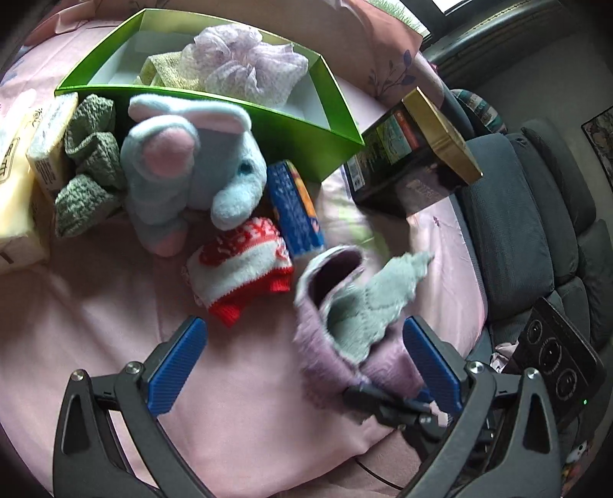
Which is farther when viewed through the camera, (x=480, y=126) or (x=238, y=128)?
(x=480, y=126)

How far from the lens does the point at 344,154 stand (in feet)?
0.70

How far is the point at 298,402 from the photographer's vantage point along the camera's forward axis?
15.5 cm

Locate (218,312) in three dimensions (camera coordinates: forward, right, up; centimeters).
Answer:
(12.9, -5.3, -3.7)

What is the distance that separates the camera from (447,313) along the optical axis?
342 millimetres

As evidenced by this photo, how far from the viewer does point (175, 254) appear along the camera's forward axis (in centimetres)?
14.4

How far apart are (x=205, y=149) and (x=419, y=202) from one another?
0.934 feet

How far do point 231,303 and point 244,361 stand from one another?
47 millimetres

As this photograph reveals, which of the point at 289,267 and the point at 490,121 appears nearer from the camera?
the point at 289,267

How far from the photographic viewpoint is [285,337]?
0.17 m

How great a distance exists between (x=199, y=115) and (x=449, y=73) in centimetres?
144.7

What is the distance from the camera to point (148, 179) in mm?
92

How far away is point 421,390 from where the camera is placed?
4.46 inches

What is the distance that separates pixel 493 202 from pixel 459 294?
0.49 m

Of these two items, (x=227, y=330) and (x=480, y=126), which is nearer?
(x=227, y=330)

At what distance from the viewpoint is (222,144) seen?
121 millimetres

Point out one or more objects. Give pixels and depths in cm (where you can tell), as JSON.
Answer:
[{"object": "dark sofa", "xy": [536, 215]}, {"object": "yellow towel", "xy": [159, 71]}, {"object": "lilac mesh puff", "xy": [245, 65]}, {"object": "green box", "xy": [307, 142], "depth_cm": 19.0}, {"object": "blue carton", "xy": [295, 207], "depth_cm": 16.3}, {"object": "blue plush elephant", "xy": [184, 169], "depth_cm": 9.5}]

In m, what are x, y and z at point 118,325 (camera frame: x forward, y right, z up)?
(0.106, -0.118, -0.046)
